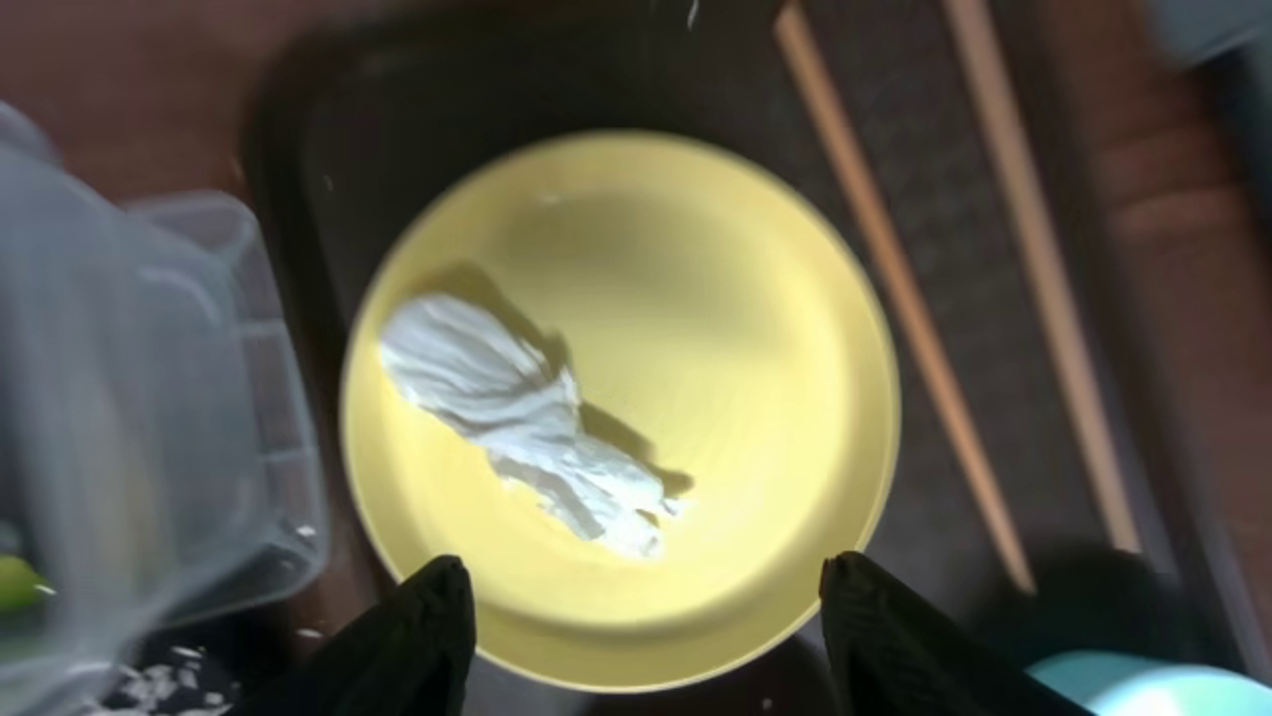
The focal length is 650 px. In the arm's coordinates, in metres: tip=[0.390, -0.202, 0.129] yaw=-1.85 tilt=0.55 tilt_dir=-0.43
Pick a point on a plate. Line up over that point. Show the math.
Plate: pixel (642, 251)
Spot straight below the gripper: (602, 492)
Offset right in the picture ~ 0.013 m
Offset up in the picture ~ 0.084 m
Picture right, in the arm's axes = (cos(yaw), sin(yaw)) = (cos(-1.85), sin(-1.85)) = (-0.276, -0.961)
Picture up, in the arm's axes = (-sin(yaw), cos(yaw)) = (0.961, -0.276)
Move = offset right * picture right + offset up * picture up = 0.013 * (-0.276, -0.961) + 0.084 * (0.961, -0.276) = (0.077, -0.036) m
New position = tip + move = (0.390, -0.202) + (0.077, -0.036) = (0.467, -0.238) m
Distance to move = sqrt(0.077**2 + (-0.036)**2) = 0.085 m
Lined up before moving (within 0.02 m)? 0.085 >= 0.02, so no
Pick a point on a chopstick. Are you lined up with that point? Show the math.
Chopstick: pixel (797, 42)
Spot straight below the gripper: (602, 492)
Offset right in the picture ~ 0.072 m
Offset up in the picture ~ 0.168 m
Picture right, in the arm's axes = (cos(yaw), sin(yaw)) = (cos(-1.85), sin(-1.85)) = (-0.276, -0.961)
Picture up, in the arm's axes = (-sin(yaw), cos(yaw)) = (0.961, -0.276)
Move = offset right * picture right + offset up * picture up = 0.072 * (-0.276, -0.961) + 0.168 * (0.961, -0.276) = (0.142, -0.116) m
New position = tip + move = (0.390, -0.202) + (0.142, -0.116) = (0.532, -0.318) m
Distance to move = sqrt(0.142**2 + (-0.116)**2) = 0.183 m
Lined up (within 0.02 m)? 0.183 >= 0.02, so no
